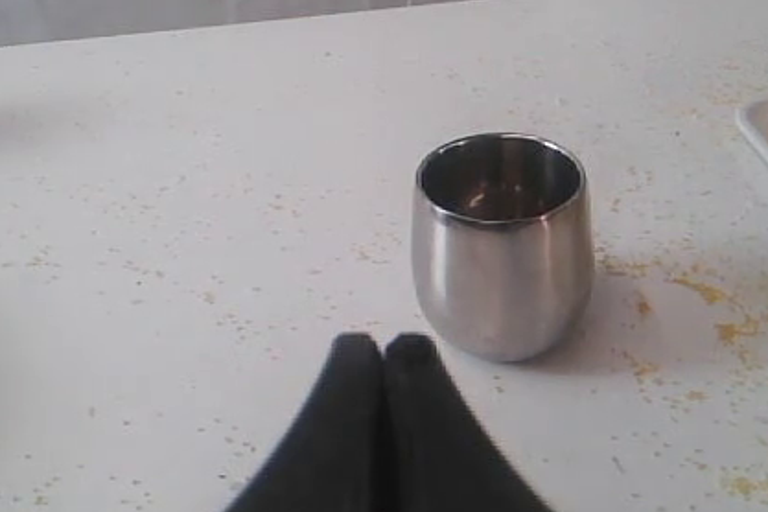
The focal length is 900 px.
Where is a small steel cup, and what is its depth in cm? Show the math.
Location: (501, 199)
Opposite edges: (503, 135), (503, 360)
Apparent size = 360 − 135 = 225 px
Physical size ≈ 9.3 cm
Depth = focal length × physical size ÷ apparent size = 900 × 9.3 ÷ 225 = 37.2 cm
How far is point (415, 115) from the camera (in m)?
0.56
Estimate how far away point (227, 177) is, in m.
0.51
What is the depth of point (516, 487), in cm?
8.1
